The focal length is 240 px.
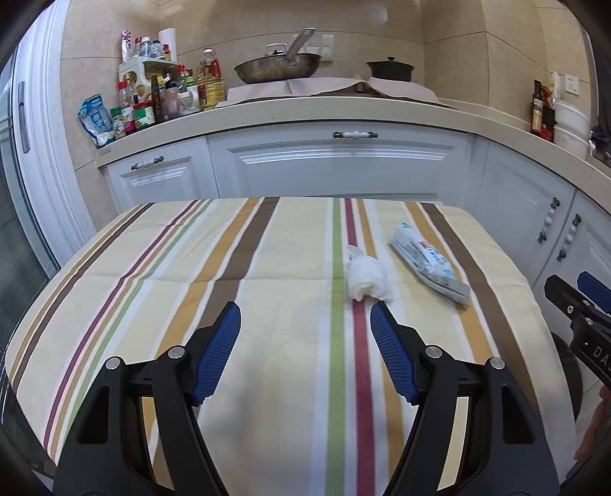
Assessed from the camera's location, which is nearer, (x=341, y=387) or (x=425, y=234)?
(x=341, y=387)

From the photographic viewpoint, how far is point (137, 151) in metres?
0.515

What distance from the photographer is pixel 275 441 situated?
4.65 inches

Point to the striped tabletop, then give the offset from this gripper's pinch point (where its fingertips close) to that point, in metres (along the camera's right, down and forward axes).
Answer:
(190, 268), offset (-0.146, -0.008, 0.141)

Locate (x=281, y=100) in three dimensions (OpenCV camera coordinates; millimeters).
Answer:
(-61, -352, 489)

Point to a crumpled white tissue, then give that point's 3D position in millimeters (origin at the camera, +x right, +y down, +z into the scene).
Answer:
(365, 278), at (49, 27, 194)

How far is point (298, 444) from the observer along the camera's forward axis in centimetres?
11.6

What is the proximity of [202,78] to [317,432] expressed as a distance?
3.327ft

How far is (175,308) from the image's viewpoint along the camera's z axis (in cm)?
21.8

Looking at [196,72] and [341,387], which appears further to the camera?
[196,72]

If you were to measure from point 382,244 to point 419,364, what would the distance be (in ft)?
0.771

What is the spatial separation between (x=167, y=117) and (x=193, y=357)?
0.767 meters

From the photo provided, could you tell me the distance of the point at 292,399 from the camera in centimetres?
14.5

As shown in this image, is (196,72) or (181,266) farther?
(196,72)

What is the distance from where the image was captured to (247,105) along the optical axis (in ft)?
1.602

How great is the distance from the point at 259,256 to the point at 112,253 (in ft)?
0.940

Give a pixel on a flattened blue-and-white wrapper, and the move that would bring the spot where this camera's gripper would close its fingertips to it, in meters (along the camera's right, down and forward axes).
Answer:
[428,261], offset (0.125, -0.020, 0.088)

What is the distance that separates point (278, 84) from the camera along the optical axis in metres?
0.608

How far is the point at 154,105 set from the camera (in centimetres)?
52.2

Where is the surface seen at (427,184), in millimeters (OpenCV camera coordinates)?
(376, -196, 651)
